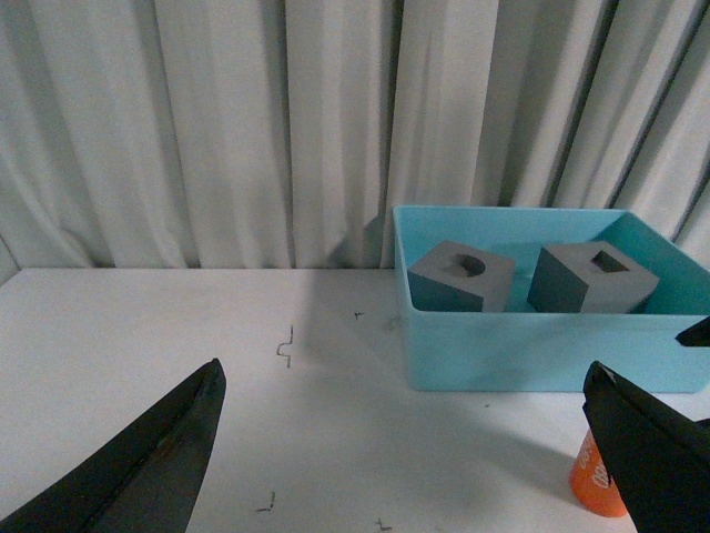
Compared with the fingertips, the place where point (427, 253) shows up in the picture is higher.
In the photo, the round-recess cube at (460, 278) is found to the right of the gripper.
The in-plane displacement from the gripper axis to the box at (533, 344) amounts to 153 millimetres right and 186 millimetres down.
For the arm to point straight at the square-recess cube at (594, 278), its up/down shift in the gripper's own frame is 168 millimetres down.
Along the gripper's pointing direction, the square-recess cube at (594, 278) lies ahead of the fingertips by 322 millimetres.
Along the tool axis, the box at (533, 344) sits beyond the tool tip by 235 millimetres.
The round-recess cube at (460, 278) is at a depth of 458 millimetres.
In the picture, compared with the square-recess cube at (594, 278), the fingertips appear lower.
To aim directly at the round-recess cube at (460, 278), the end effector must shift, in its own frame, down.
